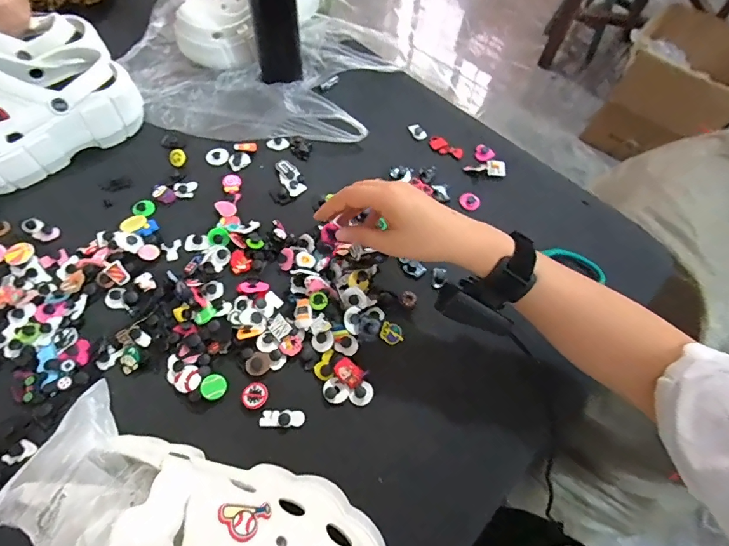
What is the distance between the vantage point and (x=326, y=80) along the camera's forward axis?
0.619m

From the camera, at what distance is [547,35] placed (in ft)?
6.811

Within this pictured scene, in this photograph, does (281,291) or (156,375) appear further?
(281,291)

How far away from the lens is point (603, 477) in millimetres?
782

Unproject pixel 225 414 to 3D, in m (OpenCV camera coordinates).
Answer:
(-0.136, 0.138, 0.396)

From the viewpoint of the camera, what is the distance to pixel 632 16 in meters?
1.881

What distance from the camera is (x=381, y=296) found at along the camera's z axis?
44.8 centimetres

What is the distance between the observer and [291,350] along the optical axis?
0.418 m

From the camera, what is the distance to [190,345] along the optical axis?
40.7cm

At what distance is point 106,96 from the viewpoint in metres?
0.498

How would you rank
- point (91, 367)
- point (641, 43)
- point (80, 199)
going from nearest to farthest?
1. point (91, 367)
2. point (80, 199)
3. point (641, 43)

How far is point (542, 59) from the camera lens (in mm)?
2110

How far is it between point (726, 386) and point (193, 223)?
0.524 m

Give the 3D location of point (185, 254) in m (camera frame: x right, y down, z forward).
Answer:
(-0.208, -0.022, 0.473)

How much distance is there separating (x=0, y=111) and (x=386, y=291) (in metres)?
0.471

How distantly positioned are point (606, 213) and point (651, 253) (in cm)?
8.3

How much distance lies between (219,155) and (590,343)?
0.488 meters

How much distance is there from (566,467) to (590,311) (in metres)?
0.674

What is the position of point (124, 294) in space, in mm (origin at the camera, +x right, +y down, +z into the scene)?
(-259, 24, 438)

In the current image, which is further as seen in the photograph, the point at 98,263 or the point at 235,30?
the point at 235,30

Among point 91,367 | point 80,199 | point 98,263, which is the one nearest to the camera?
point 91,367

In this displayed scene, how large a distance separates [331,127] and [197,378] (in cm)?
36.4
